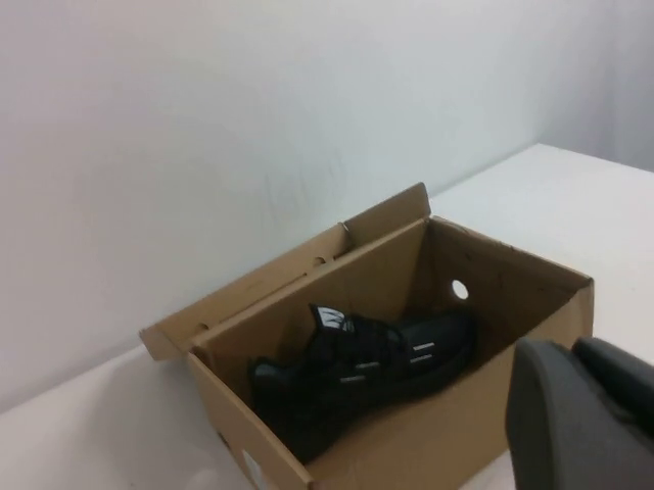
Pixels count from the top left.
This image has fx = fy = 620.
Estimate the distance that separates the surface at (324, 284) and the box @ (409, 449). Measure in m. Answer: About 0.225 meters.
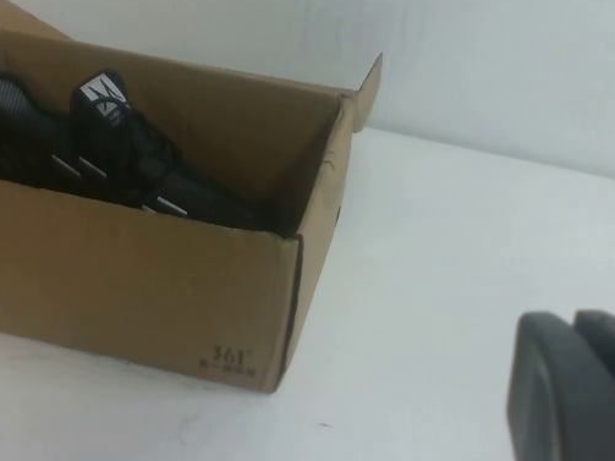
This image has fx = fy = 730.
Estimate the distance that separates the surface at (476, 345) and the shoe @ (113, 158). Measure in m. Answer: About 0.305 meters.
